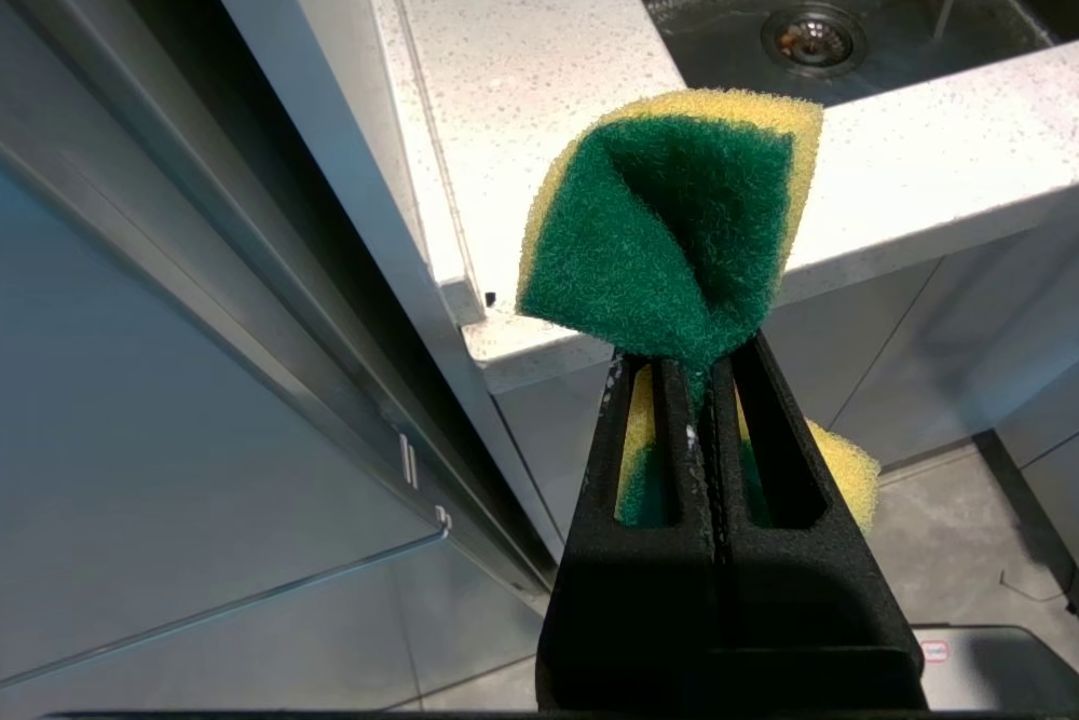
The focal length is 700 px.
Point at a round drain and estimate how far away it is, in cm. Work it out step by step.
Location: (814, 41)
Endpoints: (761, 39), (865, 39)
Span in the image = 865 - 761 = 104 px
Real span: about 11.7 cm
Distance = focal length * real span / span in the image = 700 * 11.7 / 104 = 78.7 cm
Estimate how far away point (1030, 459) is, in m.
1.054
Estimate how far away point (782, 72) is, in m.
0.767
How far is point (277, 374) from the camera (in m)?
0.260
